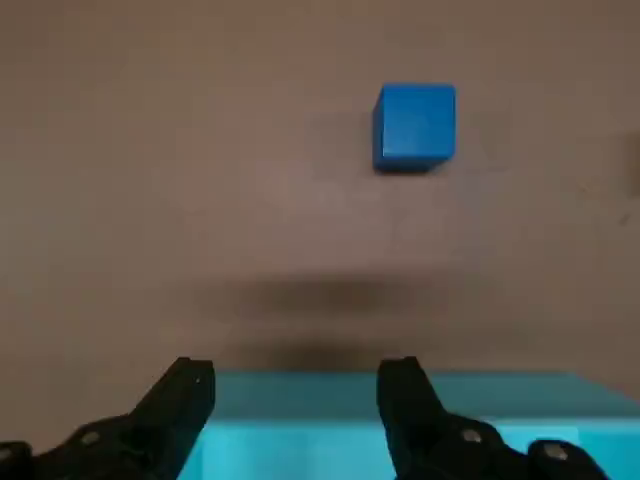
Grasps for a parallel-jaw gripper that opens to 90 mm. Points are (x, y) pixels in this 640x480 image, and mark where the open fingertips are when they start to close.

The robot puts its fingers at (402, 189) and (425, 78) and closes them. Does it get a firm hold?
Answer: Yes

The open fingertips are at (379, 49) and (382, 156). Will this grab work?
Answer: No

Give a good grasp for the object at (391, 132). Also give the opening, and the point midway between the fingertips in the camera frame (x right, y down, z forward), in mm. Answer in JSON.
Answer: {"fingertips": [[361, 133], [459, 134]], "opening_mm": 70, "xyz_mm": [63, -80, 280]}

